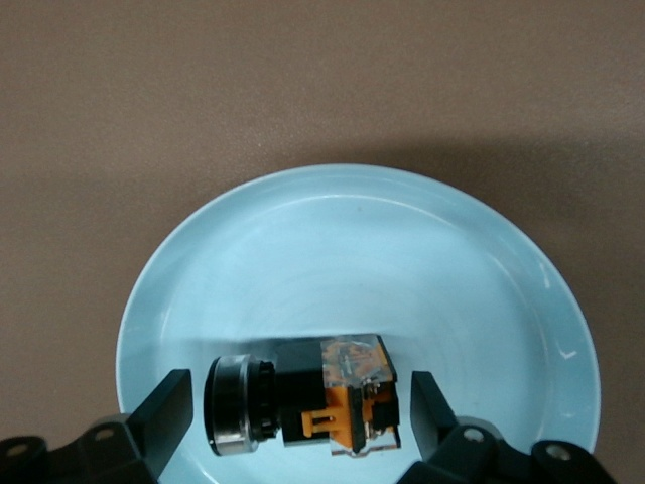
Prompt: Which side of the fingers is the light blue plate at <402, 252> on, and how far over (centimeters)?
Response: 4.0 right

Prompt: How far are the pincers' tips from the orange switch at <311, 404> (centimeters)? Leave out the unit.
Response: 3.4

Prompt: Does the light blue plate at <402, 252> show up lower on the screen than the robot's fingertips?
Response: no

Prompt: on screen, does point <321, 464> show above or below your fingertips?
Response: below

